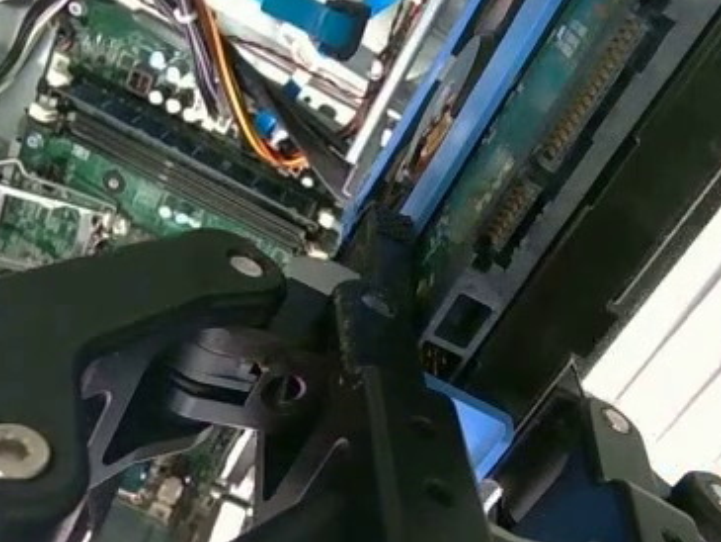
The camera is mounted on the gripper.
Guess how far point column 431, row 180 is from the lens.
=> 15.6 cm
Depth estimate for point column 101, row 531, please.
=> 43.1 cm
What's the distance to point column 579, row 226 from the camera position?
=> 11.8 cm
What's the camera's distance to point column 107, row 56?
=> 39.2 cm
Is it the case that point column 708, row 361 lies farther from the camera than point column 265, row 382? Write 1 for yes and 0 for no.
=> 1
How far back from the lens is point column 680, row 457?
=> 47.8 cm
